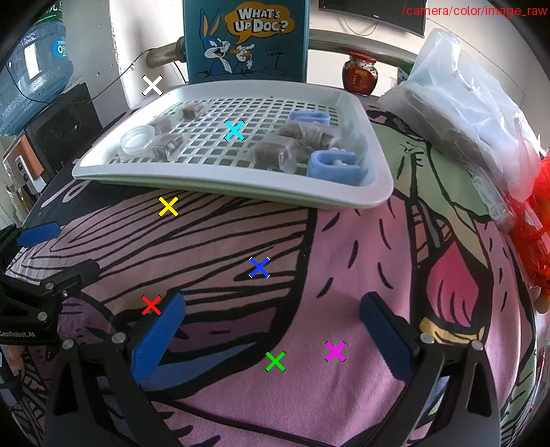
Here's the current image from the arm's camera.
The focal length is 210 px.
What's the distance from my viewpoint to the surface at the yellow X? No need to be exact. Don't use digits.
sixteen centimetres
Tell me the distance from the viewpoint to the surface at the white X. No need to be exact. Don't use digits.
forty-two centimetres
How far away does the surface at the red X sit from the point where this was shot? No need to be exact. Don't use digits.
eleven centimetres
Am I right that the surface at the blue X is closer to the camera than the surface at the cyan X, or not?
yes
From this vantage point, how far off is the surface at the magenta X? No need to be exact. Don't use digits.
nine centimetres
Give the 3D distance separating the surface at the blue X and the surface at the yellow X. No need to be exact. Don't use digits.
nine centimetres
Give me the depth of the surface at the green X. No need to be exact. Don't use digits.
nine centimetres
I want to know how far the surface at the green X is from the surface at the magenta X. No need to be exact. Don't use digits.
three centimetres
